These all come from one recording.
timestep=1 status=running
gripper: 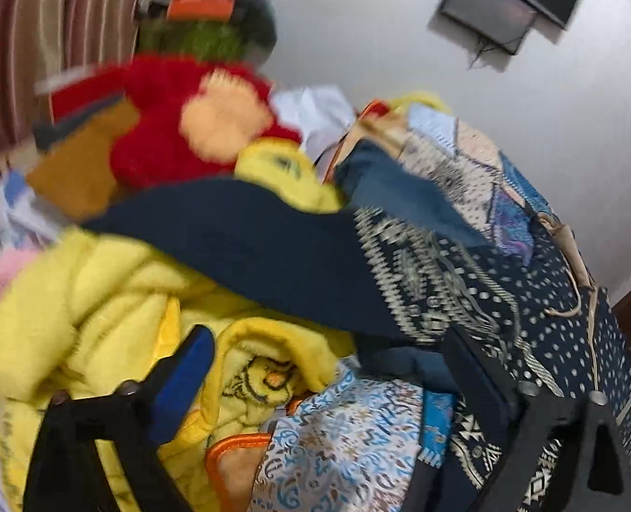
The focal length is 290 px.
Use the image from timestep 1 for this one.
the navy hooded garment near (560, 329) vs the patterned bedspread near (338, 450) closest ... the patterned bedspread
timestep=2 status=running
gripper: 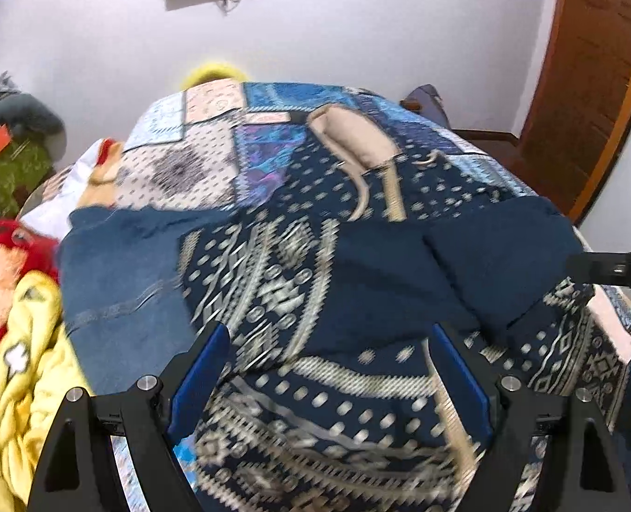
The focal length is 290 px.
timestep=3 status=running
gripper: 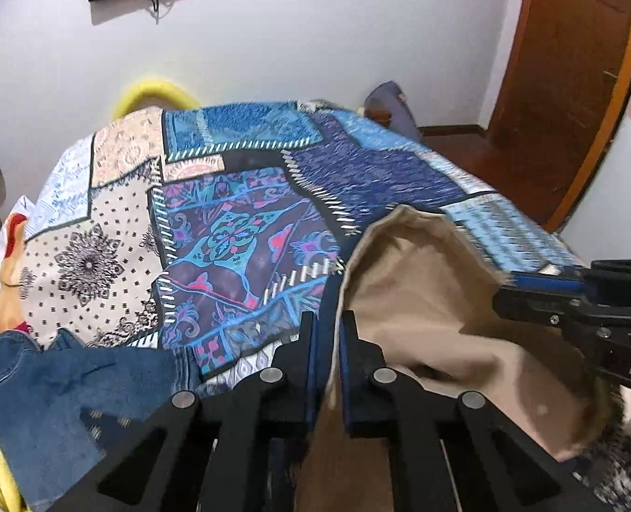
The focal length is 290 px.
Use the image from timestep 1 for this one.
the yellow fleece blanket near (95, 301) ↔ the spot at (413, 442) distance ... 253 mm
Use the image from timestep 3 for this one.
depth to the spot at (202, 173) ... 336 mm
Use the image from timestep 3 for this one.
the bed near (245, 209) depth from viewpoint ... 320 mm
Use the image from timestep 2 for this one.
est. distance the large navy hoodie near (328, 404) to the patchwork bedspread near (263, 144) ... 421 mm
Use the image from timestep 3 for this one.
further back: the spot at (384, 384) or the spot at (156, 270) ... the spot at (156, 270)
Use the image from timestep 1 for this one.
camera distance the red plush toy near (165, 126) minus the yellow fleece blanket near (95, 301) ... 104 mm
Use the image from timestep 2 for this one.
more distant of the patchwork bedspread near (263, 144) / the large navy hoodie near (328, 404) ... the patchwork bedspread
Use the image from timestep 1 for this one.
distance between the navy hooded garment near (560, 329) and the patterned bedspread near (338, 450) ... 317 mm
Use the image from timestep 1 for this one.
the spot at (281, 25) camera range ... 1087 mm
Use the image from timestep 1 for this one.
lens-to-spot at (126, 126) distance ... 343 mm
